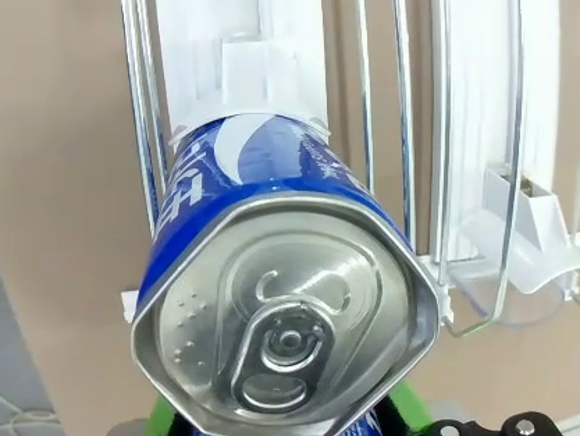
From the viewpoint of this photo, the point at x=398, y=429 is 111 millimeters away.
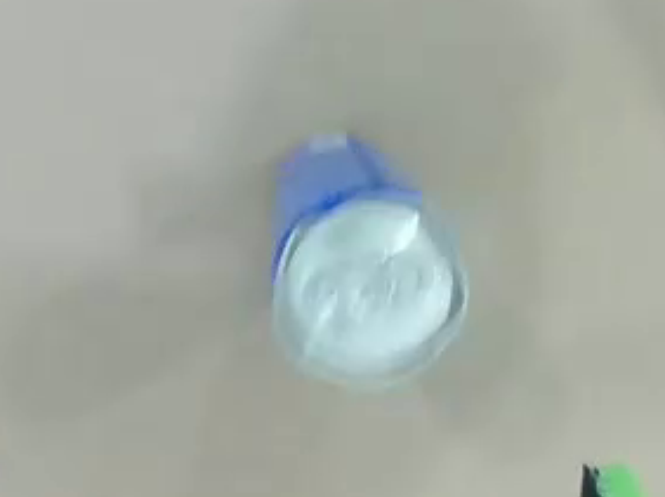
From the viewpoint of this photo, the point at x=15, y=394 is 359 millimeters away.
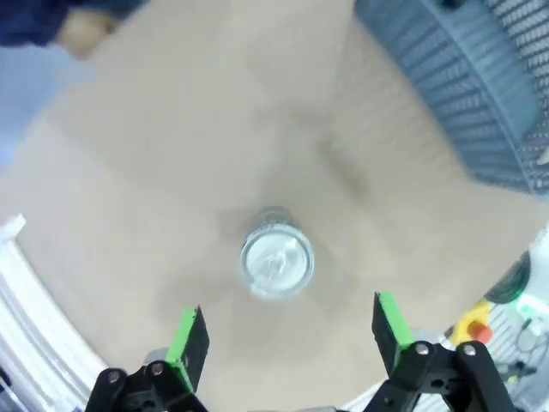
From the viewpoint of this photo, the point at x=109, y=350 is 370 millimeters away.
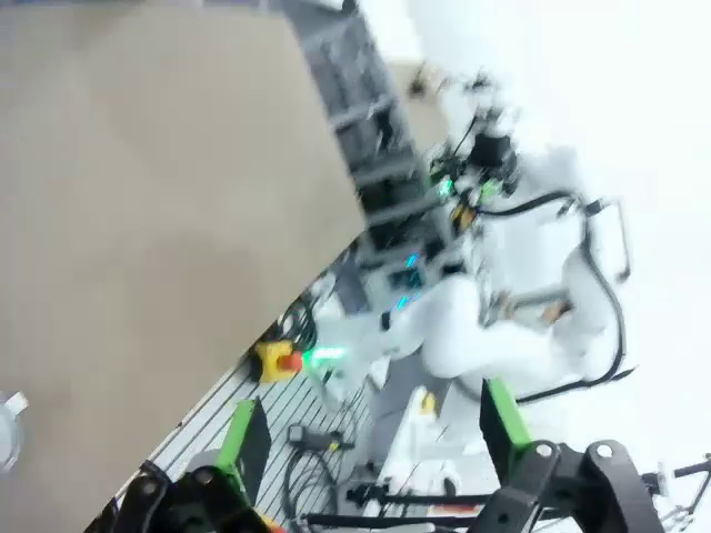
From the viewpoint of this photo, the point at x=700, y=168 is 2767 millimeters away.
